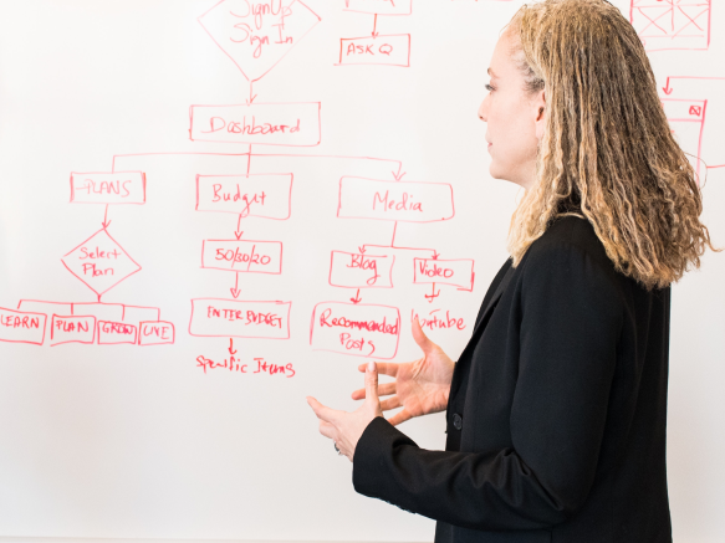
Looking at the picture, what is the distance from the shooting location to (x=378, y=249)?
79.7 inches

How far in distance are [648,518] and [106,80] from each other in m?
1.41

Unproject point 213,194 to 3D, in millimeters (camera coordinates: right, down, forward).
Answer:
(-340, -176, 1984)

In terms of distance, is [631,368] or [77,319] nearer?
[631,368]

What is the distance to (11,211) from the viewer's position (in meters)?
1.95

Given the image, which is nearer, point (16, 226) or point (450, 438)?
point (450, 438)

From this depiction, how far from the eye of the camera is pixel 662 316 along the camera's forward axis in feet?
4.45

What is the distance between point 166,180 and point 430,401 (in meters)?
0.79

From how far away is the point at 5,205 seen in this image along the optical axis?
76.6 inches

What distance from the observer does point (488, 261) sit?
205cm

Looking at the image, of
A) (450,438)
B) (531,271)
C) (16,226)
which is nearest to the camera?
(531,271)

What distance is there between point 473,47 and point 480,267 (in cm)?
50

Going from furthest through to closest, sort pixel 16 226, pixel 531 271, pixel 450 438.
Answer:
pixel 16 226 → pixel 450 438 → pixel 531 271

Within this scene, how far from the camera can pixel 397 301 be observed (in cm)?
204

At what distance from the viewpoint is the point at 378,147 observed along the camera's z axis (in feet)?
6.57

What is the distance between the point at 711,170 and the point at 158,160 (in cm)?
126

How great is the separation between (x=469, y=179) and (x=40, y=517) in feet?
4.16

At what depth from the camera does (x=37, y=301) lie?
197 cm

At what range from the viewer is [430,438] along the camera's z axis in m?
2.11

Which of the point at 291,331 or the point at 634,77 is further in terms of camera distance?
the point at 291,331

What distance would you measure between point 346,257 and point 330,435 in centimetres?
67

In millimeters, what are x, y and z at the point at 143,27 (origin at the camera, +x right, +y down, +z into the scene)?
(-491, -546, 1938)

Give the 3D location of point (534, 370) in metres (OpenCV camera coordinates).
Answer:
(0.22, 0.13, 1.18)
